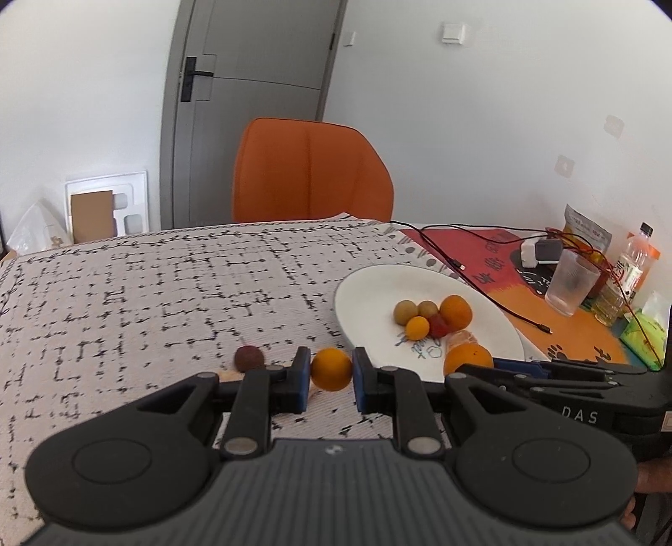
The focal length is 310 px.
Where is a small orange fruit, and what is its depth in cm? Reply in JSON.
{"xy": [330, 366], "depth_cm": 14.1}
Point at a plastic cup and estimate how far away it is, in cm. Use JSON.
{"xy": [575, 275], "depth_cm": 42.2}
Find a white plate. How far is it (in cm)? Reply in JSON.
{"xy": [367, 296], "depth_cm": 33.7}
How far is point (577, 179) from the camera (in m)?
0.621
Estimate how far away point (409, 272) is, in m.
0.377
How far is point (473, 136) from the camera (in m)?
0.892
